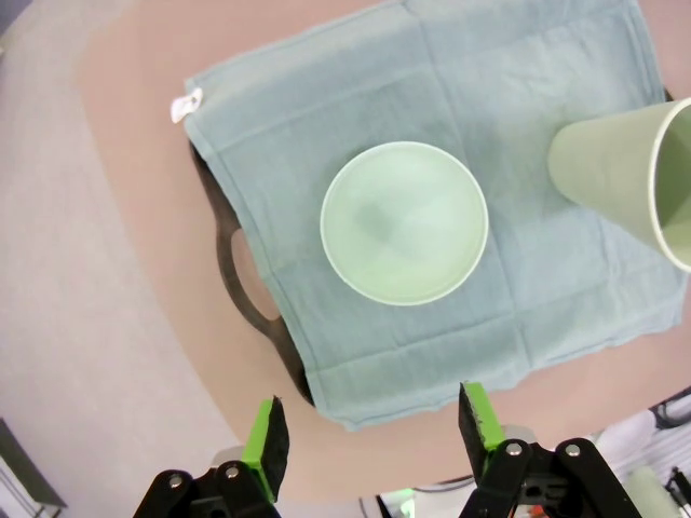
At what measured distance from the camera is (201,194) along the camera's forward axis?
331 mm

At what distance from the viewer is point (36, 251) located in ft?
4.701

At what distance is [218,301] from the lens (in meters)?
0.361

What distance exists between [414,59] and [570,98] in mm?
132

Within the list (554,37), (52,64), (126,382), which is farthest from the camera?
(126,382)

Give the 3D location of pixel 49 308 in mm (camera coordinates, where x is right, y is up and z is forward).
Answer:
(-1443, -209, 1519)

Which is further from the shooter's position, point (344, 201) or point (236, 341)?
point (236, 341)

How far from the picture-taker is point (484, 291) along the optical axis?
0.322m

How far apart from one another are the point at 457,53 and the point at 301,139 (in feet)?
0.465

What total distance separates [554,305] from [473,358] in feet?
0.289

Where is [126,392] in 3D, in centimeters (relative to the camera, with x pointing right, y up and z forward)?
(-103.1, -60.0, 158.6)

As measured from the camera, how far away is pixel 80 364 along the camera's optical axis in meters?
1.588

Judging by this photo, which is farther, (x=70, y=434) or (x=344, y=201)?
(x=70, y=434)

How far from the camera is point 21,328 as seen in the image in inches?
62.87

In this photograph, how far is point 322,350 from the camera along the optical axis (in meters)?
0.357

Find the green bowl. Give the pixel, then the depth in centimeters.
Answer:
[405, 223], 30.5 centimeters

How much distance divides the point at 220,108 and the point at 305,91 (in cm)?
6.7

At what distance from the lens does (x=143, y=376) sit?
5.051 ft
